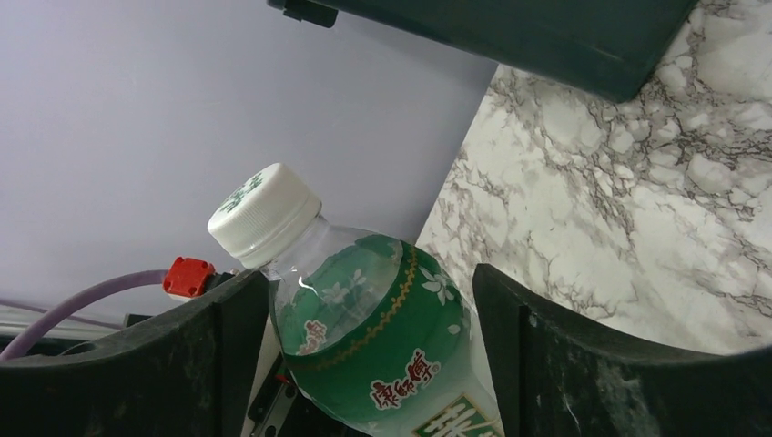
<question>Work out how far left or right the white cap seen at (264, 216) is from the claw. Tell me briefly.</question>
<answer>About 1.1 inches to the left.</answer>
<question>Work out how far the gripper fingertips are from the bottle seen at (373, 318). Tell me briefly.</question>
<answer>1.5 inches from the fingertips.</answer>
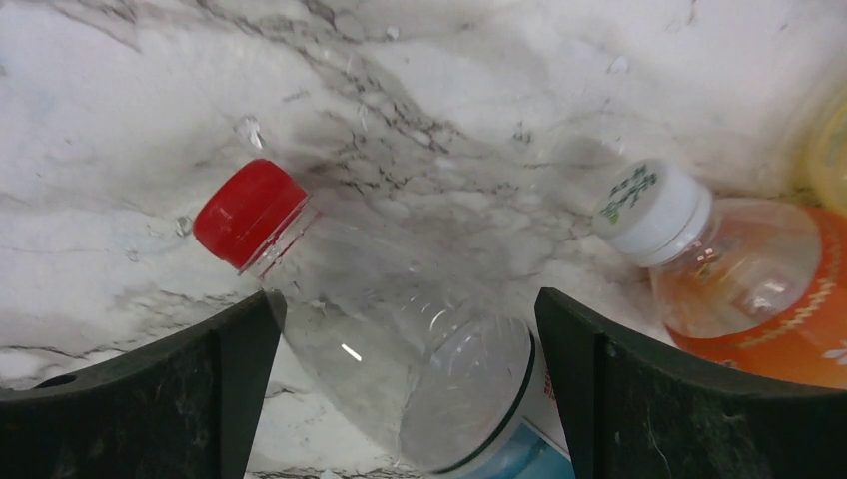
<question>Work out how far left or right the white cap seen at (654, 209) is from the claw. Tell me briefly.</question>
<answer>About 2.8 inches to the right.</answer>
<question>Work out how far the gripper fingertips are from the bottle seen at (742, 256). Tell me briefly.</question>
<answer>4.0 inches from the fingertips.</answer>
